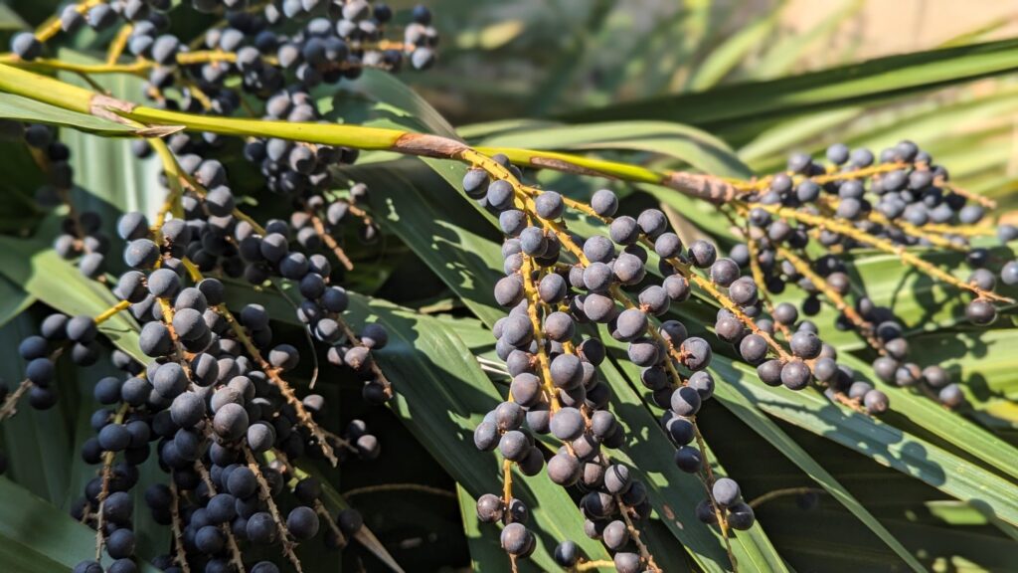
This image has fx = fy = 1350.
Where along the depth axis is the brown stem segment at pixel [270, 372], counting from the camera? -> 35 cm
